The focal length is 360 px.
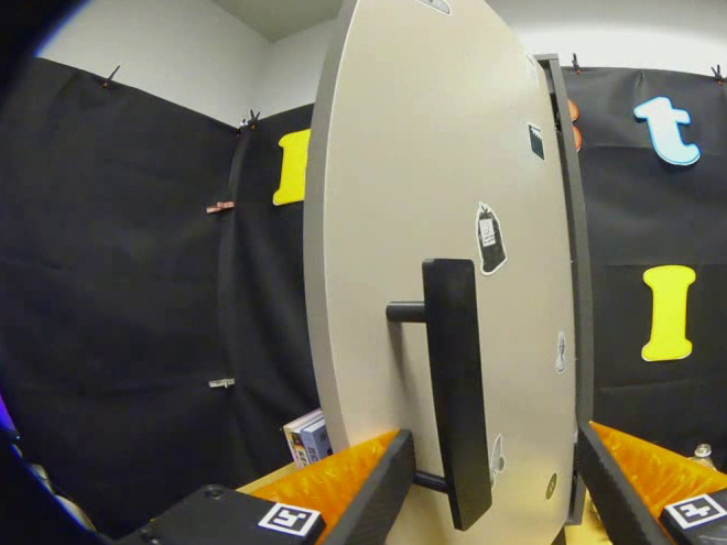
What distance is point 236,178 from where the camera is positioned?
130.0cm

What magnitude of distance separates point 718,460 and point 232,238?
1847 millimetres

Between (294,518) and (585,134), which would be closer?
(294,518)

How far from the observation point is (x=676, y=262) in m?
0.68

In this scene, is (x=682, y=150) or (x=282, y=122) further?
(x=282, y=122)

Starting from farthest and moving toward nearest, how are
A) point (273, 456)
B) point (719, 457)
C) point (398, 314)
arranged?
point (273, 456), point (719, 457), point (398, 314)

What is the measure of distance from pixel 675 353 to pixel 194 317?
1472 millimetres

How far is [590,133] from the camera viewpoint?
31.43 inches

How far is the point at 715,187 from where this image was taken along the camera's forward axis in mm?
606

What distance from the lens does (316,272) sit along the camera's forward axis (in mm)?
146

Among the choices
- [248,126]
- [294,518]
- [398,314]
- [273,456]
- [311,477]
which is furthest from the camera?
[248,126]

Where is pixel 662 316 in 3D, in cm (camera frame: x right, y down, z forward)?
(76.4, 13.7, 69.7)

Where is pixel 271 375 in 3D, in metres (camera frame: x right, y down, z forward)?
(-0.339, 0.392, 1.183)

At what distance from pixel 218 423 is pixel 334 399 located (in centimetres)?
120.9

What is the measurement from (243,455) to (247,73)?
185.2 centimetres

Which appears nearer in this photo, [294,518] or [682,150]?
[294,518]

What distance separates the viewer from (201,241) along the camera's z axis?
1.20 metres

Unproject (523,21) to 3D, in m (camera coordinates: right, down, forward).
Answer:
(0.478, -1.106, 0.950)

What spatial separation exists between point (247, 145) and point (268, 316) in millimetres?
743

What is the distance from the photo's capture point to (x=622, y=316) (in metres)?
0.76

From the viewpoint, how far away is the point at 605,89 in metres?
0.78

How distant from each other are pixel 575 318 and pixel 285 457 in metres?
1.19

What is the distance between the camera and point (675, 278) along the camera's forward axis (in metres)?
0.68
